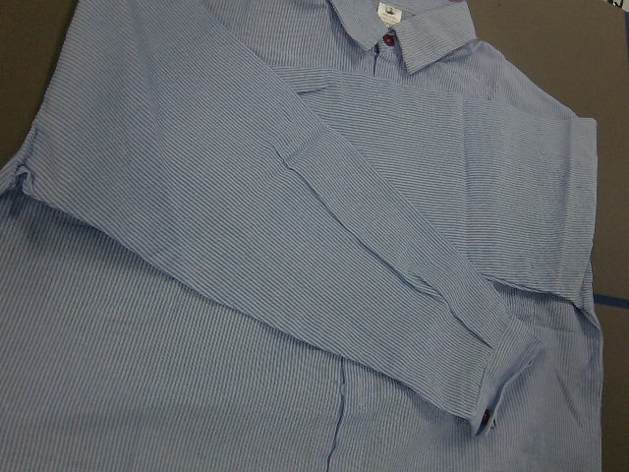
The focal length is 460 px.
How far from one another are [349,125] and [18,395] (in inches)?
12.55

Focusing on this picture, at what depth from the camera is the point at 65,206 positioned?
0.298 meters

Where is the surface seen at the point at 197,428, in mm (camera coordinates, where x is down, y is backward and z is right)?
(129, -311, -80)

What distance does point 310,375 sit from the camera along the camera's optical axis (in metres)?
0.345

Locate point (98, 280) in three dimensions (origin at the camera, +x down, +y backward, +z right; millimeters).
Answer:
(29, -311, -147)

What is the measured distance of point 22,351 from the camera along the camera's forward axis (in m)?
0.286

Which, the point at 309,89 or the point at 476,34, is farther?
the point at 476,34

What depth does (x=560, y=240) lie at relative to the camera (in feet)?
1.514

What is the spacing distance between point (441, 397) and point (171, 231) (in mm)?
249

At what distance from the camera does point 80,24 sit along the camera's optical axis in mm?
341

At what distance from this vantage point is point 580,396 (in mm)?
439

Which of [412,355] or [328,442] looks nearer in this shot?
[328,442]

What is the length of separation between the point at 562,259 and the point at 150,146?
0.397 meters

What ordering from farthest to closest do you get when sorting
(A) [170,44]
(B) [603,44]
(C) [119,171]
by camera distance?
(B) [603,44]
(A) [170,44]
(C) [119,171]

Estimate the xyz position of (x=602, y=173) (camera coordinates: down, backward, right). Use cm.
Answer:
(-7.5, -52.4, 33.1)

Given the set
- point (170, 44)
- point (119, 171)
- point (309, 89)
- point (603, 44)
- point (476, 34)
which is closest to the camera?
point (119, 171)

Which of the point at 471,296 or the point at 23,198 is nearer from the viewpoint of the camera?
the point at 23,198

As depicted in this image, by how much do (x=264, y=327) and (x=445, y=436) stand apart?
0.177 metres

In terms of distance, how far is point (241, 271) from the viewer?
344mm

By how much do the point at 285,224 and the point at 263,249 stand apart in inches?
1.08

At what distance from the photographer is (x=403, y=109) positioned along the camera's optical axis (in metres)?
0.436

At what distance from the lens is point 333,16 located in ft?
1.409

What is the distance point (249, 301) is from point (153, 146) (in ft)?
0.443
